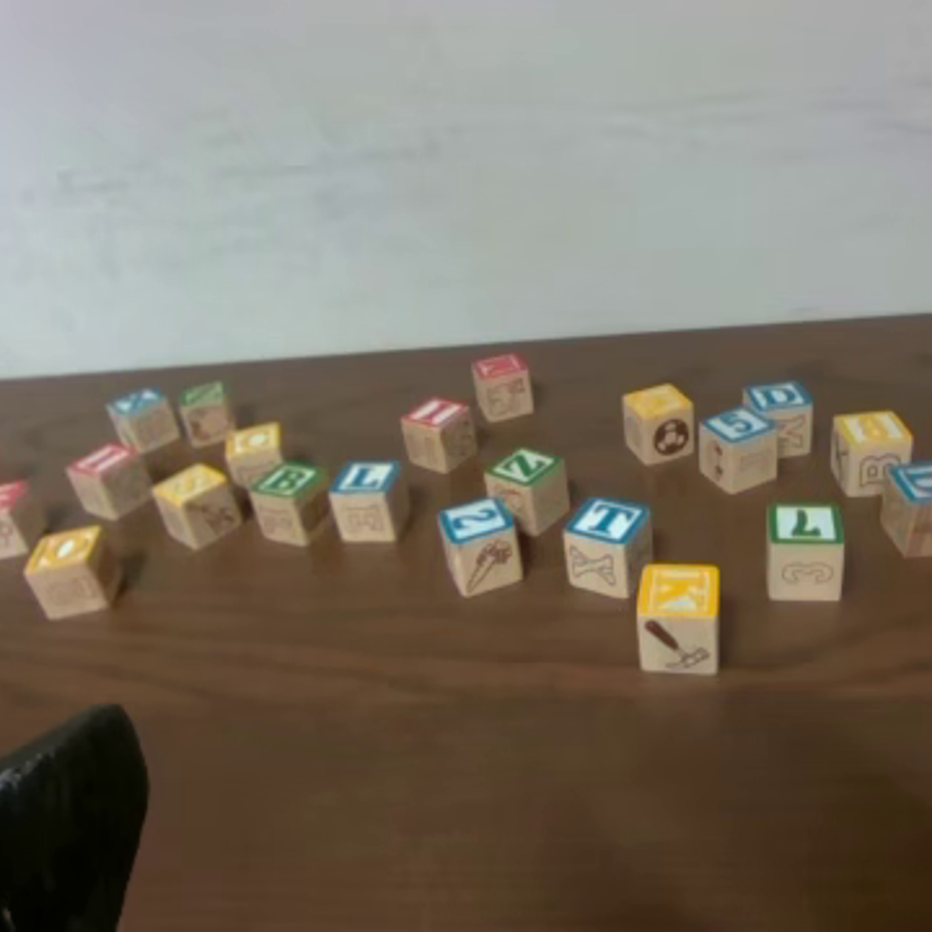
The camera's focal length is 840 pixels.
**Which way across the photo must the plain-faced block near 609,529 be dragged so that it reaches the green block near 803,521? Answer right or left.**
Right

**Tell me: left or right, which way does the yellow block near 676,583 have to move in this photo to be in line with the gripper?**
Left

